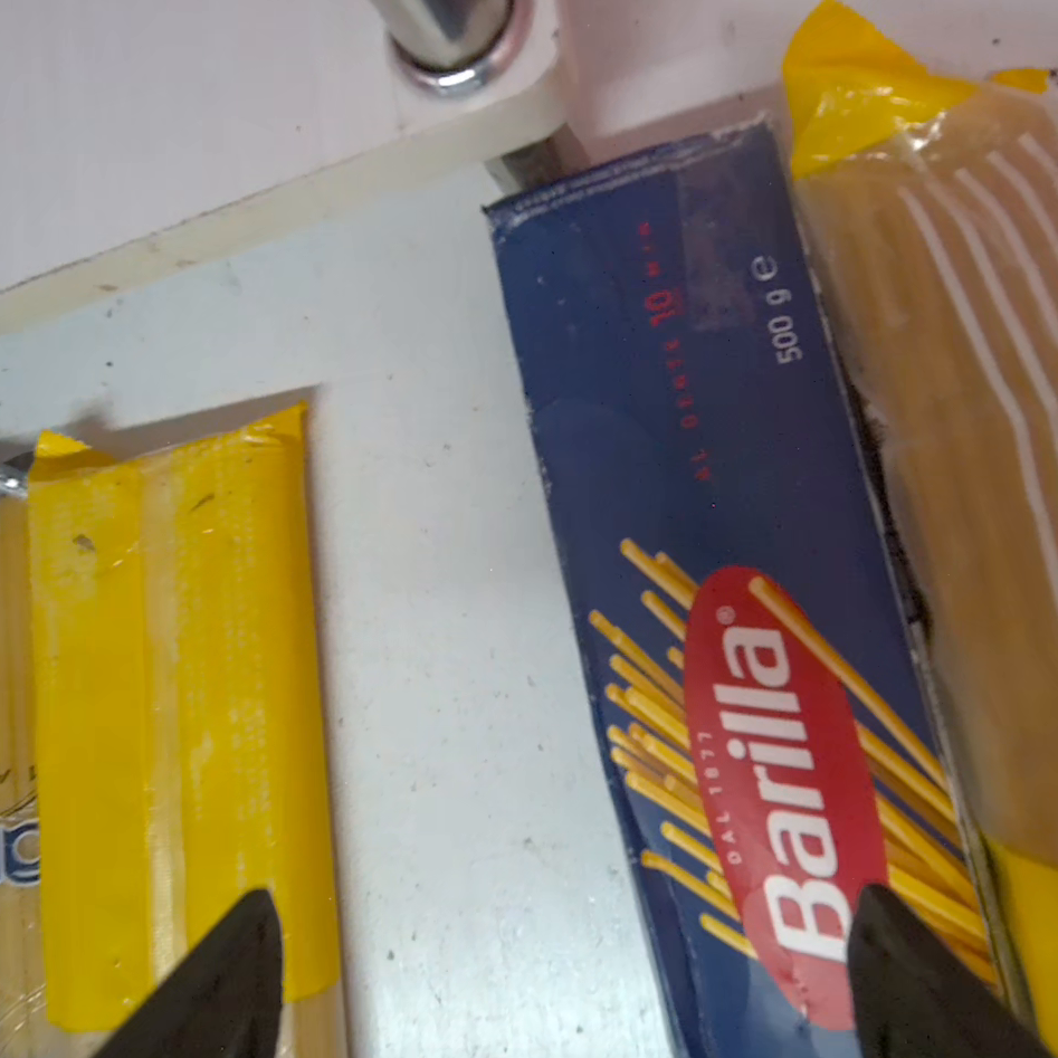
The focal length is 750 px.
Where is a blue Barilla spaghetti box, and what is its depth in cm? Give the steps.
Location: (755, 690)
Edges: (591, 702), (906, 622)
Span in pixels = √((906 − 591)² + (702 − 622)²) = 325 px
Physical span ≈ 6.8 cm
Distance = focal length × physical span ÷ span in pixels = 750 × 6.8 ÷ 325 = 15.7 cm
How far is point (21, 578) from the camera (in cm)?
23.1
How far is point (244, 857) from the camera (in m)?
0.198
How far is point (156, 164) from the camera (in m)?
0.168
